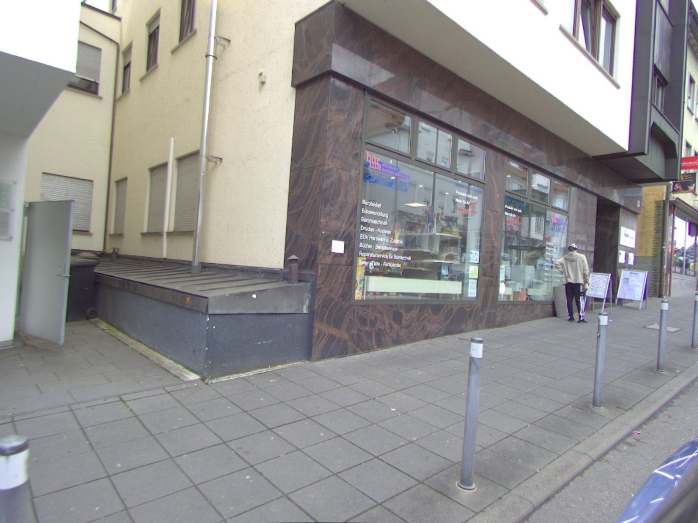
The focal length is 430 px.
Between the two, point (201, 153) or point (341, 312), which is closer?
point (341, 312)

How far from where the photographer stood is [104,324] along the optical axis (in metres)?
7.07

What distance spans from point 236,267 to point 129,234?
580 cm

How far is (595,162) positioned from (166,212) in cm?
1073

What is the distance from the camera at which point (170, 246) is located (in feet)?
29.5

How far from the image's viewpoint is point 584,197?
37.1ft

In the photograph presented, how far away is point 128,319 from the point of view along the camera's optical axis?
21.1 feet

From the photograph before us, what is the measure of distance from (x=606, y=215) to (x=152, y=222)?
13.1m

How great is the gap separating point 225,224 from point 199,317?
2.85m

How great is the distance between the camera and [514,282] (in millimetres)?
10545

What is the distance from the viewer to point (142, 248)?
1027 centimetres

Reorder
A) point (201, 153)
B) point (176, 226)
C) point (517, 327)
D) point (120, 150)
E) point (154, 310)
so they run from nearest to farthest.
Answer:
point (154, 310) < point (201, 153) < point (517, 327) < point (176, 226) < point (120, 150)

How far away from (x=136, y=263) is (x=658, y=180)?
51.1 feet

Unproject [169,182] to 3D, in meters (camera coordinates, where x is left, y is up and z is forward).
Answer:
(3.90, 1.65, 9.14)

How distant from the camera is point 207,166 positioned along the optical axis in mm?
7839

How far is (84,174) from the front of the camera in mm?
12411

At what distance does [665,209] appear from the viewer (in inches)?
663

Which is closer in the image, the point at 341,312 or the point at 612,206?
the point at 341,312

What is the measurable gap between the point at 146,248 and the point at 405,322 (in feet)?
22.2

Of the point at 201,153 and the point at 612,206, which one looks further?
the point at 612,206

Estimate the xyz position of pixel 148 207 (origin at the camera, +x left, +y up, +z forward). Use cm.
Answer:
(494, 128, 1035)

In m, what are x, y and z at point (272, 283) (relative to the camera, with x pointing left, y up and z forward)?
(1.02, -0.29, 5.70)

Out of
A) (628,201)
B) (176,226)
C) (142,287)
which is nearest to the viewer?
(142,287)
